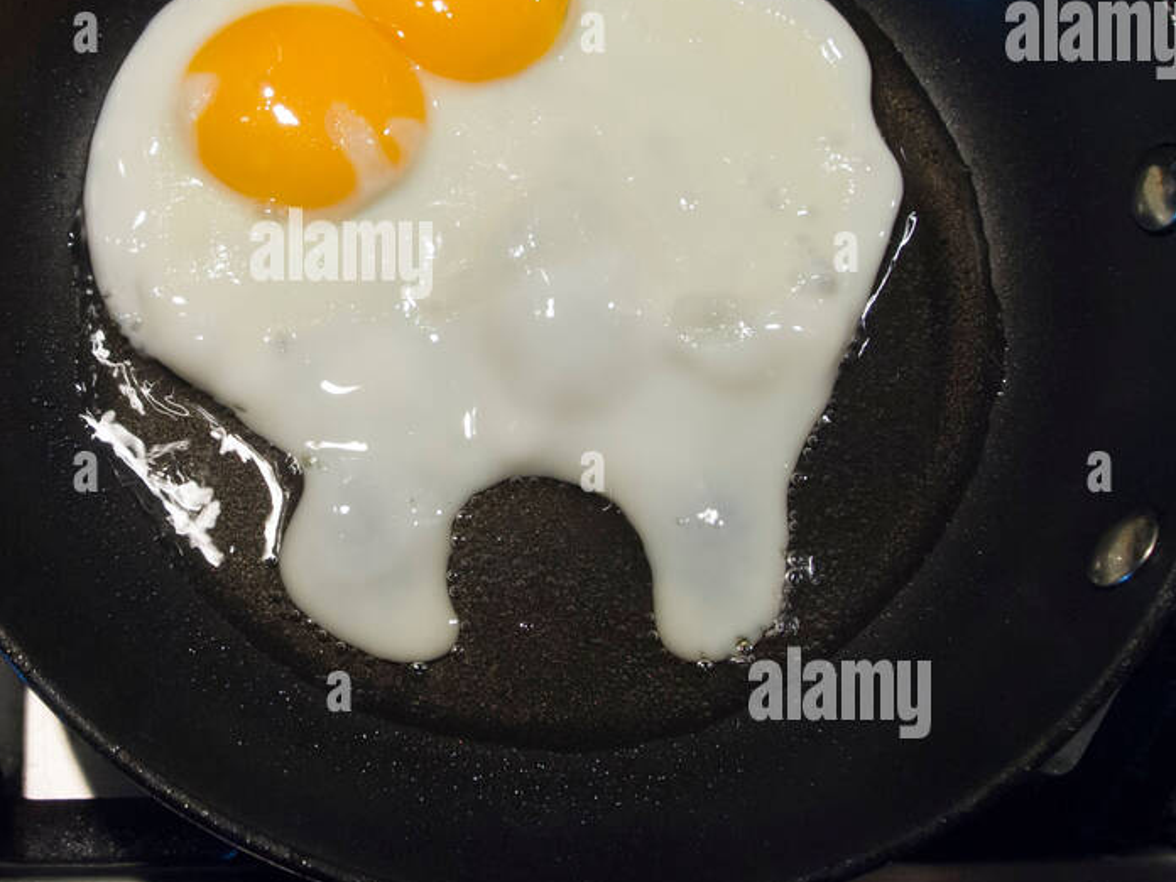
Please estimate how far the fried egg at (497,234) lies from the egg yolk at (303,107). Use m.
0.045 m
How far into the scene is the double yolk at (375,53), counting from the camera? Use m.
0.344 m
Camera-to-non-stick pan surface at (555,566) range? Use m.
0.332 m
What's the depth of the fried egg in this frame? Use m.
0.336 m
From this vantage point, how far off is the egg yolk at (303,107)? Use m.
0.335 m
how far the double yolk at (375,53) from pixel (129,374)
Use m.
0.080 m
